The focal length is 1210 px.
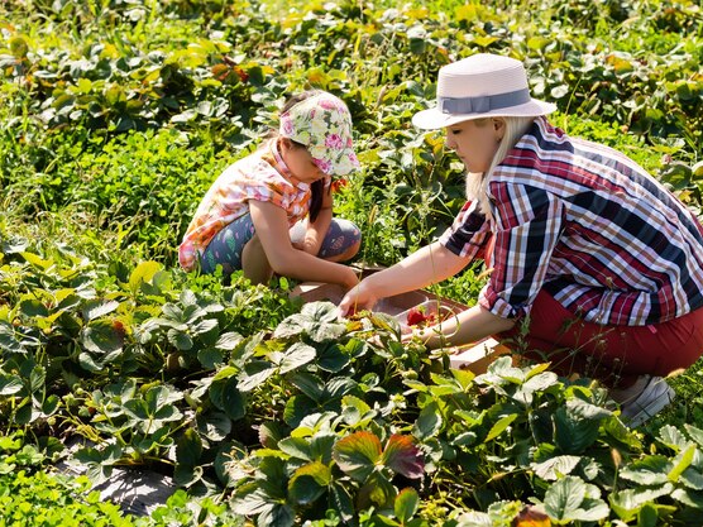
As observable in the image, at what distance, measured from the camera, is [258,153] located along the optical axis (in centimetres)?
437

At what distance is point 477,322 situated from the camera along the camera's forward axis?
3.56 metres

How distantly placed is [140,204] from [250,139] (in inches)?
28.1

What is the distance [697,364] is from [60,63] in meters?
3.42

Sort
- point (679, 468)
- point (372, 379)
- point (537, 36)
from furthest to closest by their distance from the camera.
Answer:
point (537, 36) > point (372, 379) > point (679, 468)

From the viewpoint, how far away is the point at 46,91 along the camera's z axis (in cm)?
576

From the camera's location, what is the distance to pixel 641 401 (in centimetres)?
365

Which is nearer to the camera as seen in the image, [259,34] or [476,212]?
[476,212]

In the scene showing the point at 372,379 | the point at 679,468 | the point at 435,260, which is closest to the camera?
the point at 679,468

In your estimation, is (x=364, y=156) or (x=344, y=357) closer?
(x=344, y=357)

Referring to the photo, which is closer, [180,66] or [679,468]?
[679,468]

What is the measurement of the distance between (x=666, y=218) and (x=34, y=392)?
6.25 ft

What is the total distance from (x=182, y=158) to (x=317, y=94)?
1000 mm

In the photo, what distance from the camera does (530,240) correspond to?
3435 mm

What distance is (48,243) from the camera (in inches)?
169

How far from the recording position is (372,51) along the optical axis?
6.02m

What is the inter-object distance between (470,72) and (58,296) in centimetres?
138

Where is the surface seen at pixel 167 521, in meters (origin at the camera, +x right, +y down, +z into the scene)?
(-0.45, 0.63, 2.97)

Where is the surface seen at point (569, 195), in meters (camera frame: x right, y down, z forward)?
(0.62, -0.19, 3.45)

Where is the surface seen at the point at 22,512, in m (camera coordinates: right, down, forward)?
(-0.83, 0.63, 3.03)

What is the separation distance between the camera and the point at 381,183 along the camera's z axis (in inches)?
200

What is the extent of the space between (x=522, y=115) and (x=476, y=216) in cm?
52

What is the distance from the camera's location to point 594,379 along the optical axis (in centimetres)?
345
